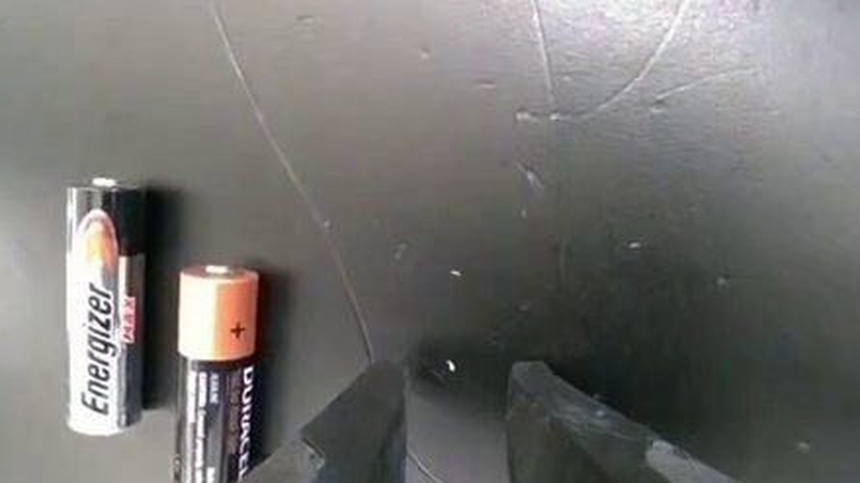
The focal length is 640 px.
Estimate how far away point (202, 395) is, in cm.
11.6
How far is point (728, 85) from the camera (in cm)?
9.3
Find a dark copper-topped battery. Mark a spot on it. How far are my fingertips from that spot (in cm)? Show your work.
Where the fingertips would meet: pixel (449, 386), depth ≈ 10.9 cm
Dark copper-topped battery: pixel (221, 382), depth ≈ 11.7 cm
Forward = object depth − fingertip depth = 11.7 − 10.9 = 0.8 cm
Right of the fingertips ≈ -4.1 cm
Down from the fingertips ≈ 0.1 cm
Straight-line distance = √(forward² + right² + down²) = √(0.8² + (-4.1)² + 0.1²) = 4.2 cm
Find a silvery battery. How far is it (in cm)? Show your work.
Pixel: (104, 306)
Opposite edges: (107, 180), (107, 435)
Size in pixels = 435 − 180 = 255 px
Actual size ≈ 5.1 cm
Depth = focal length × actual size ÷ size in pixels = 640 × 5.1 ÷ 255 = 12.8 cm
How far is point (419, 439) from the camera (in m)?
0.114
